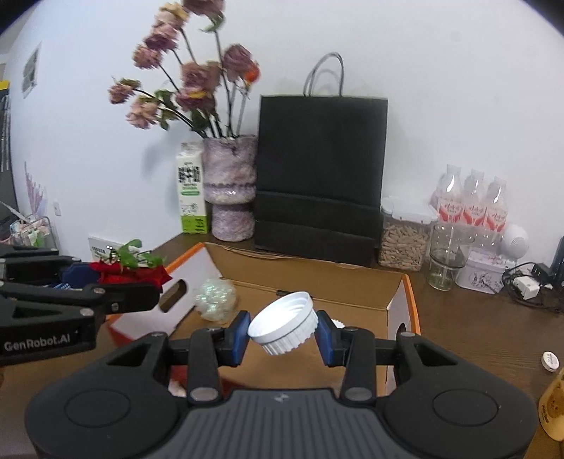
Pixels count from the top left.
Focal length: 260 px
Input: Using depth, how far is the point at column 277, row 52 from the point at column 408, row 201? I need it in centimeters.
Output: Roughly 46.0 cm.
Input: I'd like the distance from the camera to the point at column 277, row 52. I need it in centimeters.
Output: 48.0 cm or so.
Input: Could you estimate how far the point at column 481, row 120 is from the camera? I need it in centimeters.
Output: Estimated at 39.1 cm.
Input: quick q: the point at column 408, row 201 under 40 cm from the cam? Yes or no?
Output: No.
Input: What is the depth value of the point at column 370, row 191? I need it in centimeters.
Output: The depth is 44.8 cm.
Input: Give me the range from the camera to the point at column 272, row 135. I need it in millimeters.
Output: Maybe 476 mm.
